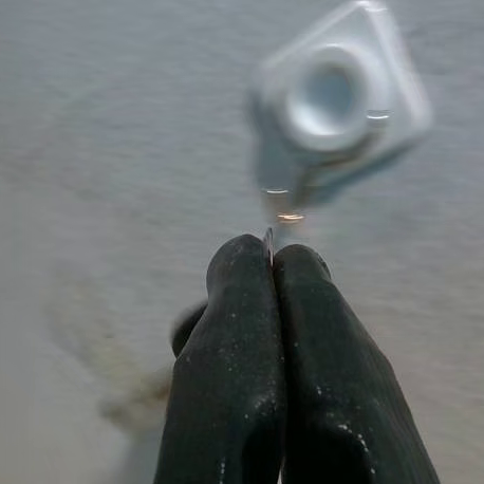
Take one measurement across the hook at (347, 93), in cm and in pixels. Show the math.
True span ≈ 5.2 cm
Endpoints: (257, 148), (410, 56)
Apparent span = √((410 − 257)² + (148 − 56)²) = 179 px
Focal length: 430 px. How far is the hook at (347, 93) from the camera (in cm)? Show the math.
Depth = focal length × true span / apparent span = 430 × 5.2 / 179 = 12.5 cm
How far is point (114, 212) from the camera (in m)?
0.19
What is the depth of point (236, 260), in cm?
8.5
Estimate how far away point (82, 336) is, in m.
0.21
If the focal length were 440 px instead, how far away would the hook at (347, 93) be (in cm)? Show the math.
Depth = focal length × true span / apparent span = 440 × 5.2 / 179 = 12.8 cm
